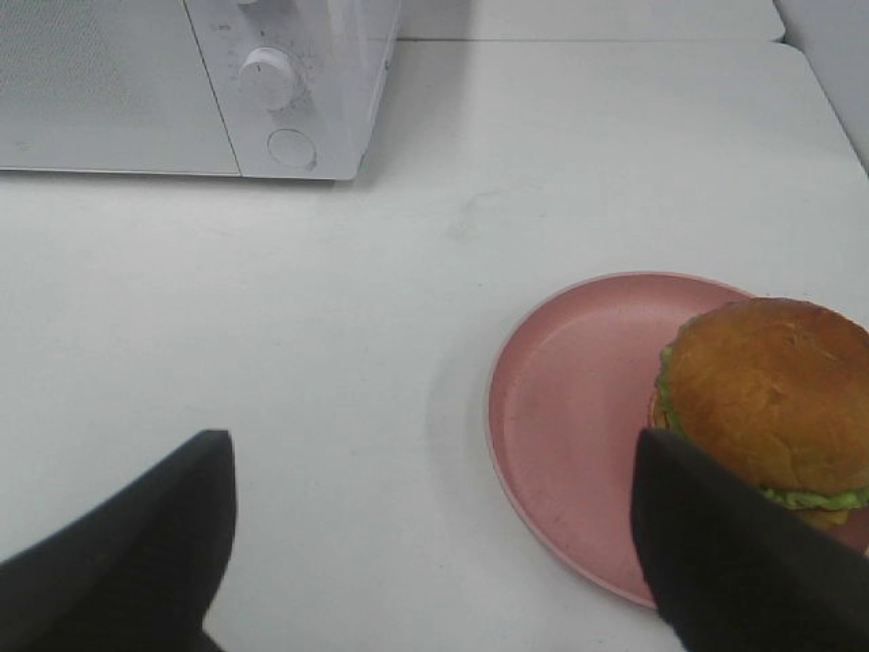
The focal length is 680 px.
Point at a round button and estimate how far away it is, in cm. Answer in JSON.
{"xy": [291, 148], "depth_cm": 51.0}
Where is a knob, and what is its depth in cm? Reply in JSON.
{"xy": [269, 78], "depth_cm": 44.9}
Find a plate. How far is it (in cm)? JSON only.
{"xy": [575, 372], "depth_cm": 41.3}
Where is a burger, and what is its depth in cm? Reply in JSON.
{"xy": [762, 383], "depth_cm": 30.5}
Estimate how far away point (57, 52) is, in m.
0.469
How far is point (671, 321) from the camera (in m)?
0.433
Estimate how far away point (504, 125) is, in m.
0.593
